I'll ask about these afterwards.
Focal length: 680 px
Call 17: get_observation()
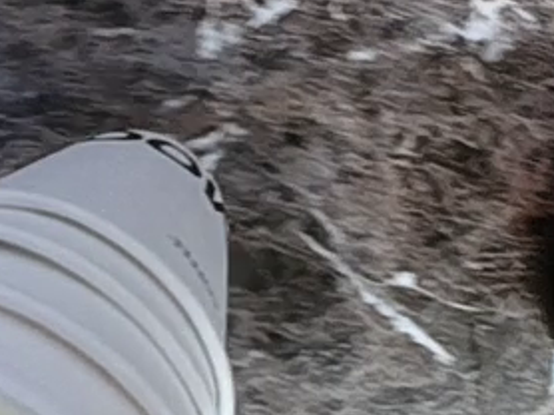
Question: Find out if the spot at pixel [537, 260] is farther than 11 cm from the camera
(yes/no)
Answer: Yes.

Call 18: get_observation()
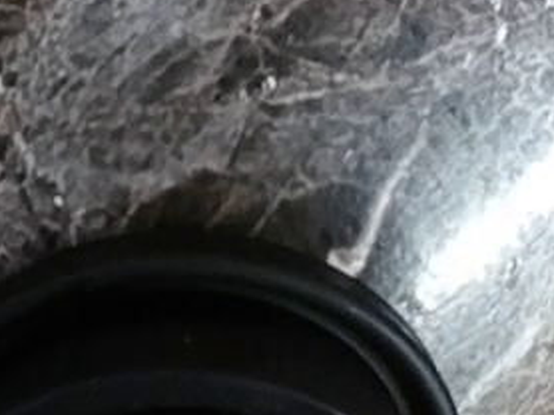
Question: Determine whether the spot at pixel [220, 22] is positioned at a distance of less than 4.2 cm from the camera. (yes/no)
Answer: No.

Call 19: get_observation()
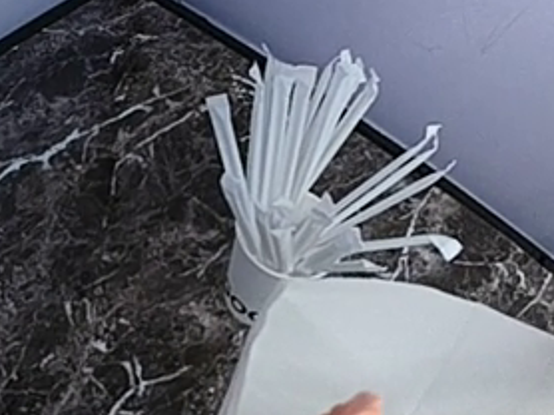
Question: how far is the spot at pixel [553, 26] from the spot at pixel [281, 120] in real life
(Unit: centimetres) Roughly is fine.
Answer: Approximately 35 cm.

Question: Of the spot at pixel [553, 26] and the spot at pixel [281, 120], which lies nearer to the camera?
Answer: The spot at pixel [281, 120].

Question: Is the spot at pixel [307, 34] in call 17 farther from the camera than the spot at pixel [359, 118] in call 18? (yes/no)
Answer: Yes.

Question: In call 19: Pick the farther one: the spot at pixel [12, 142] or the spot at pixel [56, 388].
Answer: The spot at pixel [12, 142].

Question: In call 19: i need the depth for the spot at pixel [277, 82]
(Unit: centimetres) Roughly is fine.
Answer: Approximately 48 cm.

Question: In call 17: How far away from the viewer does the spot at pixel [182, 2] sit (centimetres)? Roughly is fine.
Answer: Approximately 28 cm.

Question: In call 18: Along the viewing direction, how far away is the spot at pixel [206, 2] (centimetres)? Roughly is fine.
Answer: Approximately 8 cm.

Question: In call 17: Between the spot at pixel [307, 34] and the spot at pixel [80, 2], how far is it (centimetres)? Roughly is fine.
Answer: Approximately 10 cm.

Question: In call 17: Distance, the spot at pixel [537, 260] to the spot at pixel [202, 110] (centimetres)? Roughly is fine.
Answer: Approximately 16 cm.

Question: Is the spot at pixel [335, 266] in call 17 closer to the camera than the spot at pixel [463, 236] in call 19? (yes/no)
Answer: Yes.

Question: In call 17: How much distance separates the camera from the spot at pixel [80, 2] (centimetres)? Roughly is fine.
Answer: Approximately 28 cm.

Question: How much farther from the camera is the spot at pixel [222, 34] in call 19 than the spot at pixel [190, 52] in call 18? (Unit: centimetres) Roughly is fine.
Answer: 75 cm.

